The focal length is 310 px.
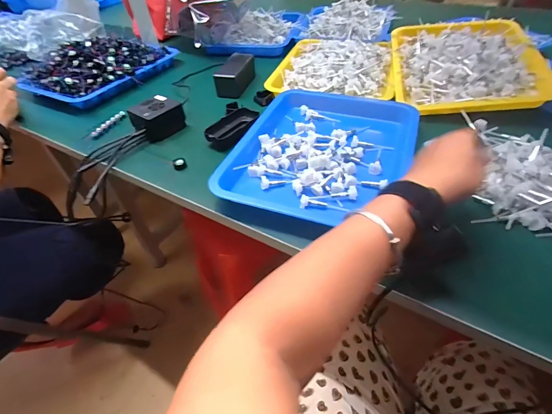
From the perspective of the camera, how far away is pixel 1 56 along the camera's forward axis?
0.963 meters

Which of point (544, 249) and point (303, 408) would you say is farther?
point (303, 408)

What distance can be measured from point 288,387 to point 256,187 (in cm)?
31.2

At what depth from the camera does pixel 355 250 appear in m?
0.248

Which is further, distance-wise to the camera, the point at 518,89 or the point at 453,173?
the point at 518,89

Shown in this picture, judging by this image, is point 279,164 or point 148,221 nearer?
point 279,164

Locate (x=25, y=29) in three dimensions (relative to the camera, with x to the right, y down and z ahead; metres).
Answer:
(-0.786, -0.558, 0.976)

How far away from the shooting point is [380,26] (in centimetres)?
83.8

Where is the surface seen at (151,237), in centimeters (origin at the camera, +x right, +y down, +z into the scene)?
(-45.6, 11.0, 113.3)

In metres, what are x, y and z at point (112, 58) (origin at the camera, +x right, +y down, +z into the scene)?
(-0.385, -0.349, 0.729)

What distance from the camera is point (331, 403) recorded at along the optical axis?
1.458 feet

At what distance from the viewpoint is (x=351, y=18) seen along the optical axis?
85.7 centimetres

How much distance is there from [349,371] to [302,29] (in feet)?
2.830

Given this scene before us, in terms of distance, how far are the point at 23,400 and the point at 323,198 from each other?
120.6cm

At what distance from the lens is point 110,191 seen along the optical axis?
0.968 m

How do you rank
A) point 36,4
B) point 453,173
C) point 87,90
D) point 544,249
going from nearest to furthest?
1. point 453,173
2. point 544,249
3. point 87,90
4. point 36,4

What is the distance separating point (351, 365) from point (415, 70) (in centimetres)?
56.3

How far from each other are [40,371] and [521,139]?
4.715ft

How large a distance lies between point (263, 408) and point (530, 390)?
0.523 meters

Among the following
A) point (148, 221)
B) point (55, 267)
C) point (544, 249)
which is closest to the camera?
point (544, 249)

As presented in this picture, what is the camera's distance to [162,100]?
0.593 metres

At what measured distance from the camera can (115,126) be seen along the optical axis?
62.3 cm

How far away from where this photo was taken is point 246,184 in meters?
0.465
